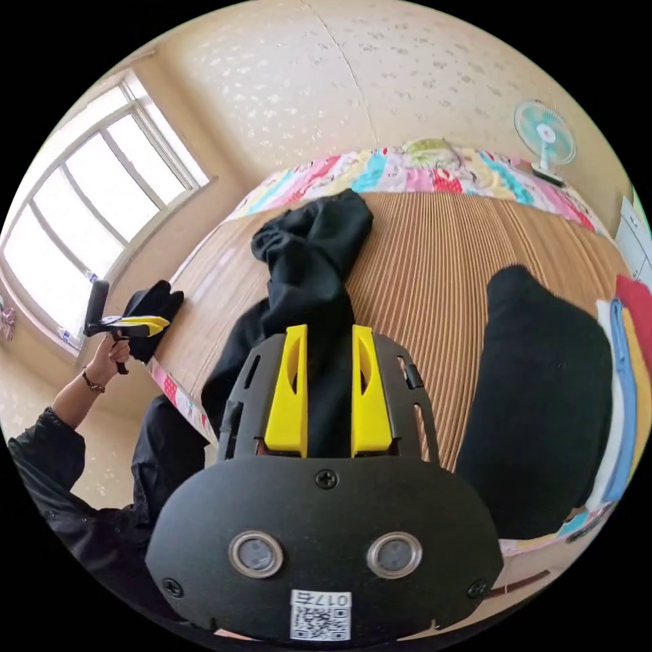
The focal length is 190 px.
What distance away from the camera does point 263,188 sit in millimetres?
1184

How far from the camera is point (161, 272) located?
115.9 cm

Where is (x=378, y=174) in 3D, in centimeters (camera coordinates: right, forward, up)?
(24.6, 69.6, 75.1)

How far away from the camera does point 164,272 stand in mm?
1180

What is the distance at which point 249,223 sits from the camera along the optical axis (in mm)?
836

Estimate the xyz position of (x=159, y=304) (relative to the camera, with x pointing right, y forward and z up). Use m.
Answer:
(-0.675, 0.594, 0.118)

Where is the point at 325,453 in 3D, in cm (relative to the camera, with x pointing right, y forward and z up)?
(-0.1, 23.1, -16.2)

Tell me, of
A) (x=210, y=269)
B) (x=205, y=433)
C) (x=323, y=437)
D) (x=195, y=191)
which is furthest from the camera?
(x=195, y=191)

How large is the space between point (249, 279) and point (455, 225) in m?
0.606

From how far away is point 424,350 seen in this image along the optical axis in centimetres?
27.7

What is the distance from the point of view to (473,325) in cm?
26.4

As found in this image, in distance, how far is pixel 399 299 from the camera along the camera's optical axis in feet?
1.117

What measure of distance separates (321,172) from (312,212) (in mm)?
730

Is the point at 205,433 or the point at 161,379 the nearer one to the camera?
the point at 205,433

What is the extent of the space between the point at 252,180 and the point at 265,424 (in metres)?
2.217

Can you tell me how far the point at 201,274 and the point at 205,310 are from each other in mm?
309

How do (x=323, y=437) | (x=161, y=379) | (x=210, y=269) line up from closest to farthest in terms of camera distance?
(x=323, y=437) < (x=161, y=379) < (x=210, y=269)

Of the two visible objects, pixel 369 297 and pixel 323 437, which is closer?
pixel 323 437

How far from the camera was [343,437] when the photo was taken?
0.237 metres

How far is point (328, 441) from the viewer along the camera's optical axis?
239 millimetres

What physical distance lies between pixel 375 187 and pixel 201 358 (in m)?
0.854

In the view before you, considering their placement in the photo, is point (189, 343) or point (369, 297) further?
point (189, 343)

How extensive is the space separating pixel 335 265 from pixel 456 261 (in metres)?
0.265
